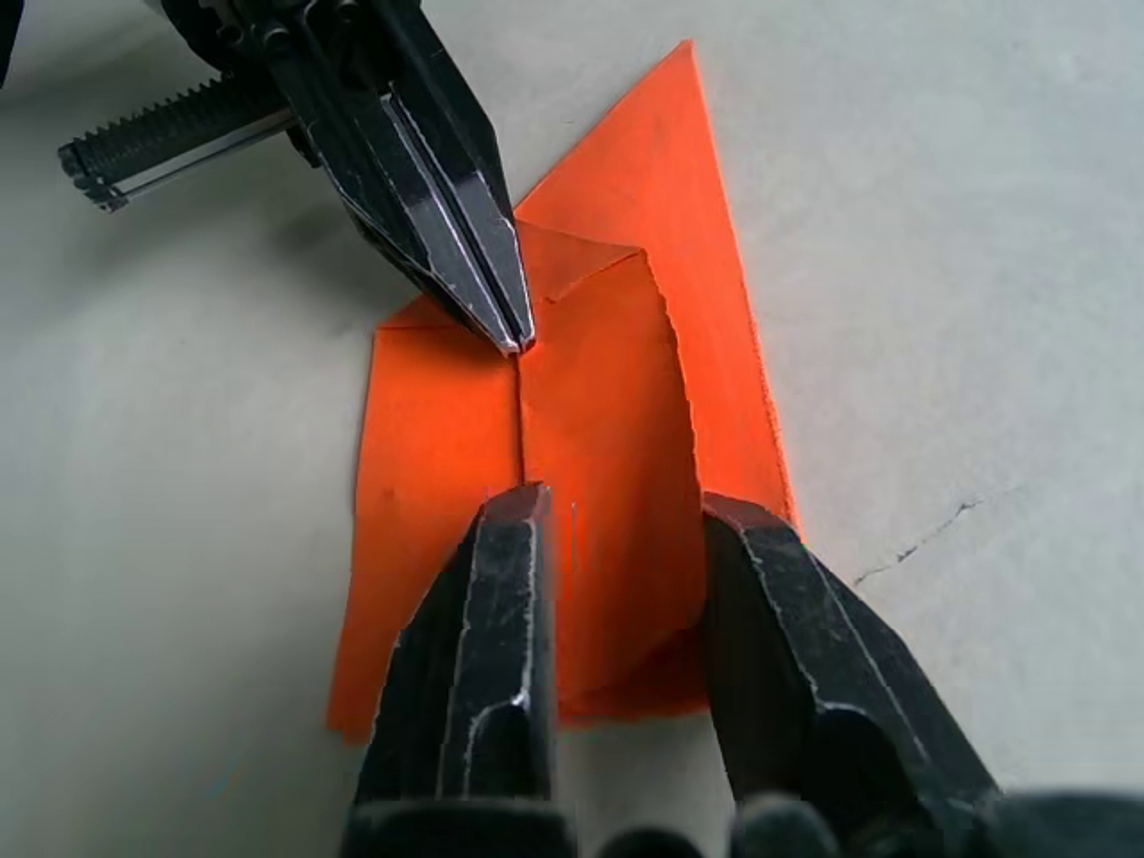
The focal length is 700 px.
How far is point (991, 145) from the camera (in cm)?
13.7
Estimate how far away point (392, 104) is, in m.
0.126
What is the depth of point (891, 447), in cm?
11.2
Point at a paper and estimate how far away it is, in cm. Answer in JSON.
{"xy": [637, 406], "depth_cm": 11.6}
